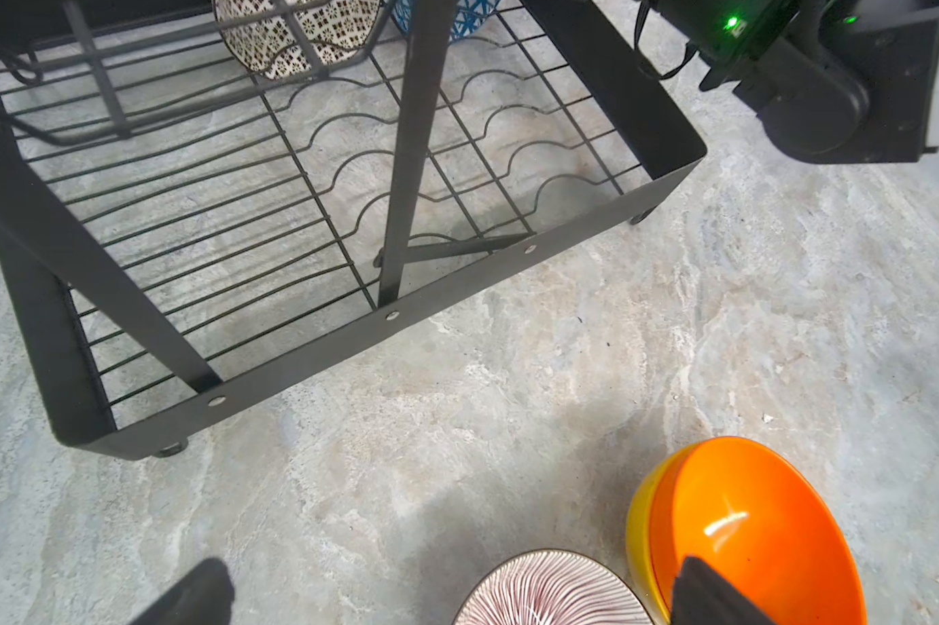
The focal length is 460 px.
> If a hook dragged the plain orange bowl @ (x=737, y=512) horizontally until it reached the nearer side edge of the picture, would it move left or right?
right
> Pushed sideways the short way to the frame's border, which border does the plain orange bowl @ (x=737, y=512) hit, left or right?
right
